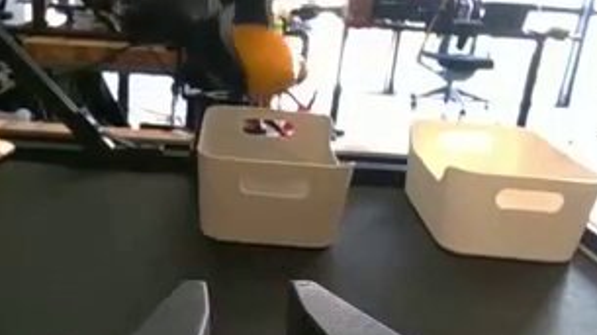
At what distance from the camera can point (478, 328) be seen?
1.564 feet

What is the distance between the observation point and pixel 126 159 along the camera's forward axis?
755mm

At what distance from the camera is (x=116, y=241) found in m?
0.546

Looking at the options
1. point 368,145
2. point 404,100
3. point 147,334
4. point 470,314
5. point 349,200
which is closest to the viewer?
point 147,334

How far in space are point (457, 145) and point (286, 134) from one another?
7.50 inches

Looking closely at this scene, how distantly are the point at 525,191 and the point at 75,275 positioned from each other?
1.265 feet

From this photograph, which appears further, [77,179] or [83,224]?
[77,179]

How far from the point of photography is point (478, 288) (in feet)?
1.766

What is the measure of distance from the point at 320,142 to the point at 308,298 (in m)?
0.614

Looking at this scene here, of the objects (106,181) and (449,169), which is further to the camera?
(106,181)

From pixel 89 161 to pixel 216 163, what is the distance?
286 millimetres

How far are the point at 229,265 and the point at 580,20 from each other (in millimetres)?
3683

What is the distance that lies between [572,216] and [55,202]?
18.96 inches

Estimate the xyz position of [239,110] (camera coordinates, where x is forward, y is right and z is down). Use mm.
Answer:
(687, -65, -60)

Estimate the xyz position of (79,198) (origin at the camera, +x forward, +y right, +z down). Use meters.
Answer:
(0.638, -0.228, 0.032)

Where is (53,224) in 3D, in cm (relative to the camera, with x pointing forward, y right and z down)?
(56.9, -23.0, 5.3)

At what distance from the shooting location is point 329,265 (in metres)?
0.550

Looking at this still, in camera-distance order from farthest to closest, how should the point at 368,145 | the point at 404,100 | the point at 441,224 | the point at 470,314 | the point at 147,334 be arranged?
1. the point at 404,100
2. the point at 368,145
3. the point at 441,224
4. the point at 470,314
5. the point at 147,334

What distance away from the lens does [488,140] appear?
29.23 inches

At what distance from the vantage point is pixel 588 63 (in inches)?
149.99

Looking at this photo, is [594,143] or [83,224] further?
[594,143]

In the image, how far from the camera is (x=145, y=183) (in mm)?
706

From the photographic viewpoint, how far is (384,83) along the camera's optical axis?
348.1 cm
